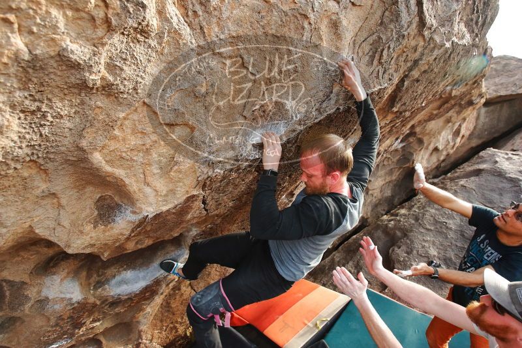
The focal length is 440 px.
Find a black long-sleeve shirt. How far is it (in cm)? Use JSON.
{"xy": [314, 210], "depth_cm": 164.1}
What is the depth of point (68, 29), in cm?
134.4
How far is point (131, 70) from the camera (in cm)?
151.1
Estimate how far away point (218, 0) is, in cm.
159.1
